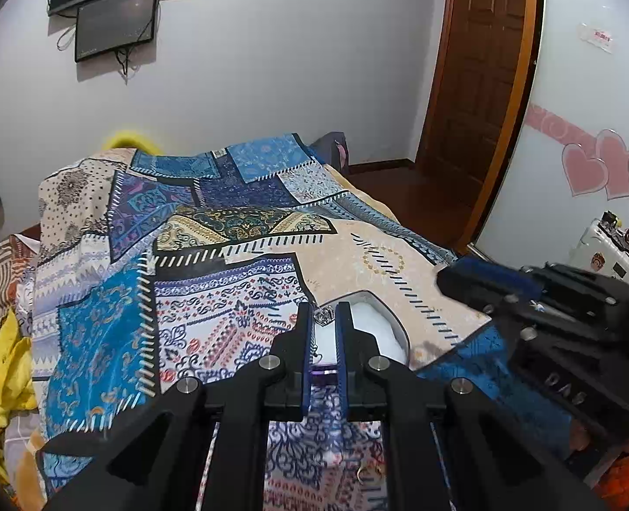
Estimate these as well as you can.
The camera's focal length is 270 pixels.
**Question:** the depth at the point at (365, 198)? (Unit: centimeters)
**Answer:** 60.9 cm

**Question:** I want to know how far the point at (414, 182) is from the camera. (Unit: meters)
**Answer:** 1.965 m

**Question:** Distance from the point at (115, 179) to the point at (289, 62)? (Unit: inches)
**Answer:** 46.4 in

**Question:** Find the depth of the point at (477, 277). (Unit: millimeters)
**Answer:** 123 mm

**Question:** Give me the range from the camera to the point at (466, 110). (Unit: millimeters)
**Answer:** 1446 mm

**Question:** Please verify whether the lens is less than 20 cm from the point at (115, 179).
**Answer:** no

